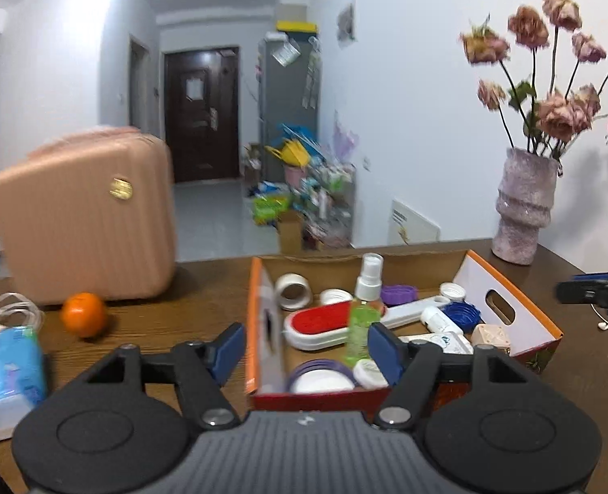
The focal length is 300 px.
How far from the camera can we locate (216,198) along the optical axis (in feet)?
11.963

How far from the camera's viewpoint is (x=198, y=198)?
12.084 feet

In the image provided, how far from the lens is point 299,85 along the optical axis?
2.639m

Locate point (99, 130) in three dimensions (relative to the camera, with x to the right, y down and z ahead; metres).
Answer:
(-0.316, -0.181, 0.364)

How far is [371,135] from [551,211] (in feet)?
4.229

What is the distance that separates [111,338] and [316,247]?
1923 mm

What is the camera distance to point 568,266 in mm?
532

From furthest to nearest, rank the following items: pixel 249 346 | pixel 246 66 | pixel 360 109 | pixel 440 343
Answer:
pixel 246 66, pixel 360 109, pixel 440 343, pixel 249 346

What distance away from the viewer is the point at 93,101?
1826mm

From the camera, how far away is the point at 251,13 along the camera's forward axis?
131.12 inches

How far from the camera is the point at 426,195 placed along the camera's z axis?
1248 millimetres

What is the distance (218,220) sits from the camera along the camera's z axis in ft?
9.636

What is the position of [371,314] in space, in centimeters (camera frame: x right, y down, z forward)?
(6.5, 6.5, 28.0)

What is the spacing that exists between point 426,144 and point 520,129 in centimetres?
54.8

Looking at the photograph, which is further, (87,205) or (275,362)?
(87,205)

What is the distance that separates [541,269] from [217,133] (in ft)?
14.810

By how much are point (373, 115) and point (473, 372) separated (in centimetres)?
183.6

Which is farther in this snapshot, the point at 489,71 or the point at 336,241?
the point at 336,241

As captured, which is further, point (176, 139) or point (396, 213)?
point (176, 139)

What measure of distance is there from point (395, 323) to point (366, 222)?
5.228ft

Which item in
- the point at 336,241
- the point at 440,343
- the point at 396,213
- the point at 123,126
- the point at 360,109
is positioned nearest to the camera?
the point at 440,343

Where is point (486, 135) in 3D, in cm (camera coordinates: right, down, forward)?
(61.5, -38.3, 84.3)

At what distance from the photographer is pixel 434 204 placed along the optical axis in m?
1.195
